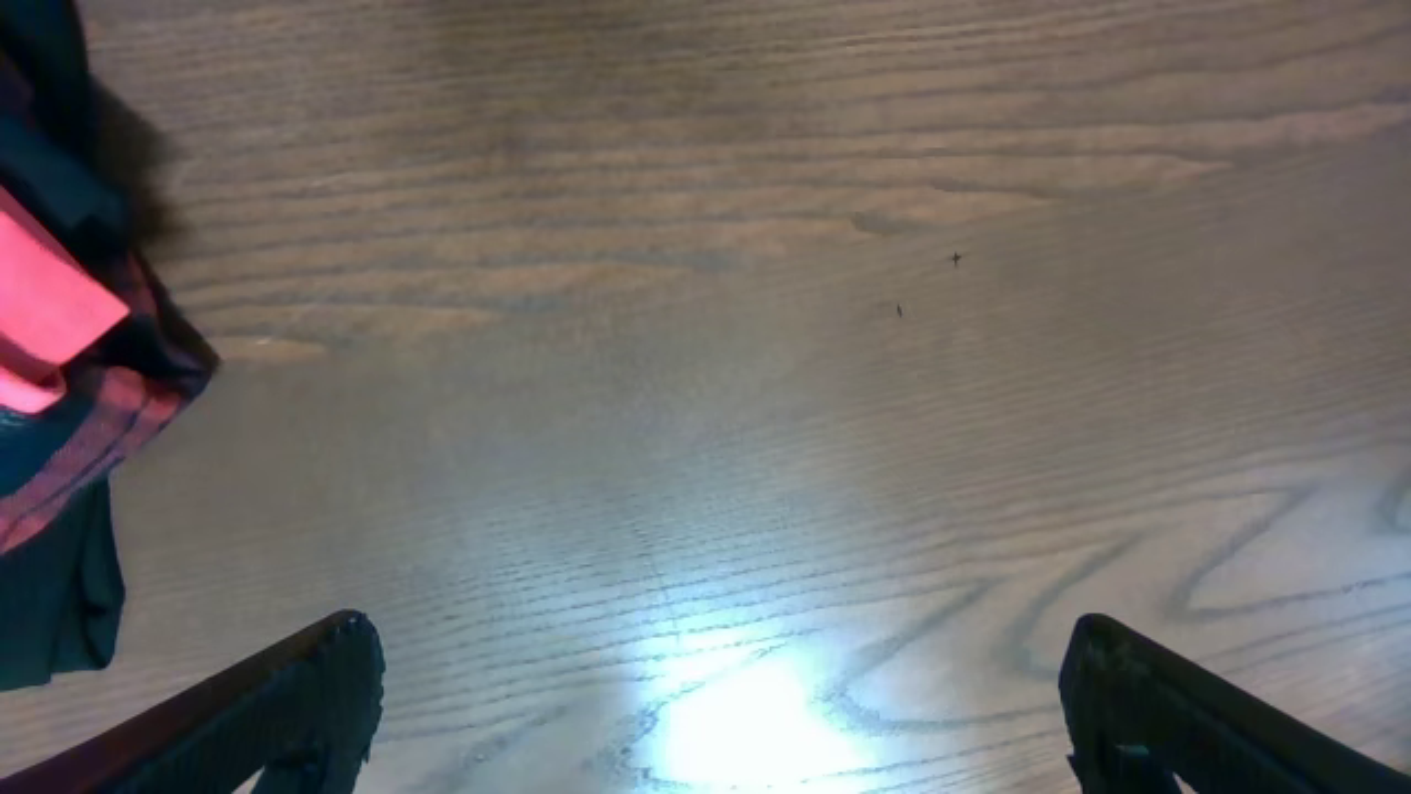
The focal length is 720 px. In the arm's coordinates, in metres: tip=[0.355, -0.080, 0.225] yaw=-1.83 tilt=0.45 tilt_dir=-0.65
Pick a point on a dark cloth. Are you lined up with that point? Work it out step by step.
Dark cloth: at (135, 378)
Spot straight below the gripper: (615, 448)
Gap right in the image ~ -0.172 m
Gap up in the image ~ 0.031 m
Image right, in the arm's axes = (cos(yaw), sin(yaw)) = (cos(-1.83), sin(-1.83)) = (-0.256, -0.967)
Image up, in the arm's axes = (-sin(yaw), cos(yaw)) = (0.967, -0.256)
Move = gap right * image right + gap up * image up = -0.172 * (-0.256, -0.967) + 0.031 * (0.967, -0.256) = (0.074, 0.158) m
Goal = tip + move = (0.355, -0.080) + (0.074, 0.158) = (0.429, 0.078) m
Distance to move = sqrt(0.074**2 + 0.158**2) = 0.174 m
Lined up (within 0.02 m)? 0.174 >= 0.02, so no
